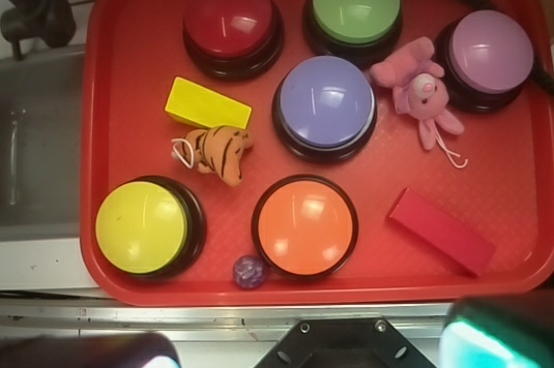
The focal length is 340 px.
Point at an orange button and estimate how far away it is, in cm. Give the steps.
Location: (307, 225)
Endpoints: (276, 269), (334, 183)
Apparent span = √((334 − 276)² + (269 − 183)²) = 104 px
Physical span ≈ 7.9 cm
Depth = focal length × physical span / apparent span = 340 × 7.9 / 104 = 25.8 cm
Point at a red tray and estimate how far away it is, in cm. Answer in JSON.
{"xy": [518, 184], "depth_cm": 29.6}
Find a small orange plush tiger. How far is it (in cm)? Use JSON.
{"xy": [220, 151], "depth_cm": 24.7}
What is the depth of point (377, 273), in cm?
28.7
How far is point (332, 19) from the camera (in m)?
0.264
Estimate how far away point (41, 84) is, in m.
0.300
